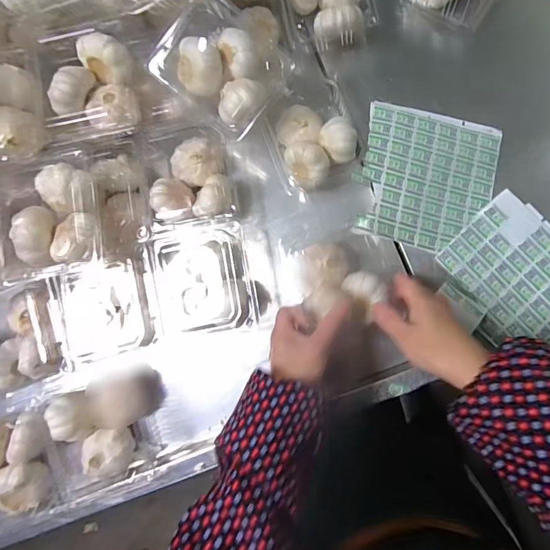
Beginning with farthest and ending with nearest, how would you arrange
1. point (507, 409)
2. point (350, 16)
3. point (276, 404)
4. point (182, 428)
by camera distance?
point (182, 428)
point (350, 16)
point (276, 404)
point (507, 409)

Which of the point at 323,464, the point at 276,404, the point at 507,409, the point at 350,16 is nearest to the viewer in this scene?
the point at 507,409

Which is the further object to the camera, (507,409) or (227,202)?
(227,202)

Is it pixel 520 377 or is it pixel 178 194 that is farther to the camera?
pixel 178 194

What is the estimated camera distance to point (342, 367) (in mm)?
499

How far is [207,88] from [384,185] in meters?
0.233

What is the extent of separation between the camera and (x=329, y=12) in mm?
430

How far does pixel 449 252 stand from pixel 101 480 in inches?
19.04

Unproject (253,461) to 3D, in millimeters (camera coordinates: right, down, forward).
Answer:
(-13, 146, 343)

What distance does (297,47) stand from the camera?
1.532ft

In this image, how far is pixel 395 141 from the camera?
17.13 inches

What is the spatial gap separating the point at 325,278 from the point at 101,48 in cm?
35.9

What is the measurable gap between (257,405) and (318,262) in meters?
0.162

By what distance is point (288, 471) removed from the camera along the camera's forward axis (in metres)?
0.345

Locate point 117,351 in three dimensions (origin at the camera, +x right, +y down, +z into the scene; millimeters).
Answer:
(-186, 87, 531)

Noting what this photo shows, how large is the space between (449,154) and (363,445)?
0.435 meters

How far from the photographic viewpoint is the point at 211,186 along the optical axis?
46.8 centimetres

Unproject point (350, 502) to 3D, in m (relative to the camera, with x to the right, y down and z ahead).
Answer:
(0.113, 0.310, 0.578)

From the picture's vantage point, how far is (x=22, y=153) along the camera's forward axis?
45.8 cm

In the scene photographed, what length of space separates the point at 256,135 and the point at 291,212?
11.8cm

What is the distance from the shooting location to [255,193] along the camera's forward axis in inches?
20.34

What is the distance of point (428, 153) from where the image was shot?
17.19 inches

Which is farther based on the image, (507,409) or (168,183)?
(168,183)
